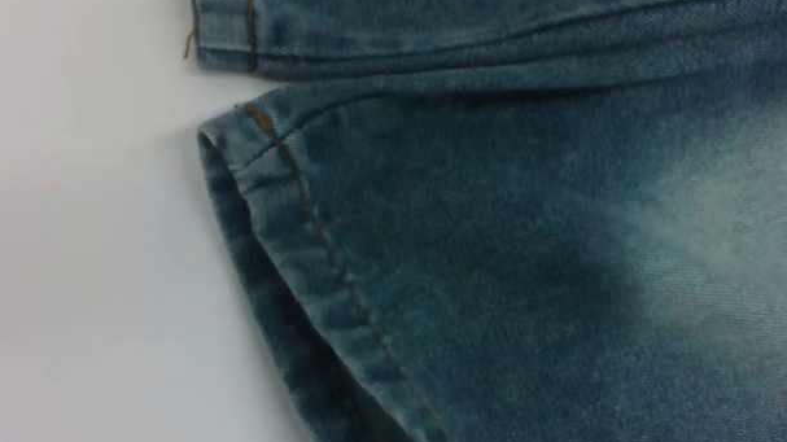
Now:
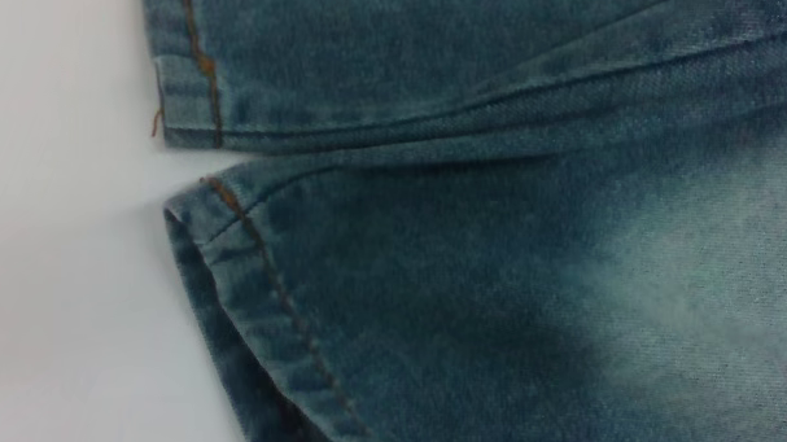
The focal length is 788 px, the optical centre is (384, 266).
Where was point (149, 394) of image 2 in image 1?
[178, 323]
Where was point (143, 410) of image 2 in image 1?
[171, 339]
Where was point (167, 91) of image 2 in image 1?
[203, 8]
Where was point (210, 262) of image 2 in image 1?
[245, 189]
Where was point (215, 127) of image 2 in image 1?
[251, 49]
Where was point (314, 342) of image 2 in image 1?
[349, 277]
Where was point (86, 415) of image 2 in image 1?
[112, 342]
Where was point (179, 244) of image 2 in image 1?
[213, 172]
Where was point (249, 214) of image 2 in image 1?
[285, 141]
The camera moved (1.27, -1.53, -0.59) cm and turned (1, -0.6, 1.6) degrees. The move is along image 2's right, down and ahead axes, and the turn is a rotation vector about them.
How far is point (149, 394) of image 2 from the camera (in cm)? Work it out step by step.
Match in image 1: (178, 323)
Lens distortion: small
Without the rotation = (178, 323) rotated by (-1, 0.6, -1.6) degrees = (188, 342)
Disparity in y = 342 - 394 = -52 px
Pixels from centre = 342 - 266 = 76 px
Depth = (focal length * move down - pixels from centre * move ahead) / disparity = (788 * (-1.53) - 76 * (-0.59)) / (-52) = (-1205.64 - (-44.84)) / (-52) = -1160.8 / (-52) = 22.3 cm
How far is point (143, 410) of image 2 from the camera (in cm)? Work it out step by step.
Match in image 1: (171, 339)
Lens distortion: small
Without the rotation = (171, 339) rotated by (-1, 0.6, -1.6) degrees = (182, 358)
Disparity in y = 358 - 410 = -52 px
Pixels from centre = 358 - 266 = 92 px
Depth = (focal length * move down - pixels from centre * move ahead) / disparity = (788 * (-1.53) - 92 * (-0.59)) / (-52) = (-1205.64 - (-54.28)) / (-52) = -1151.36 / (-52) = 22.1 cm
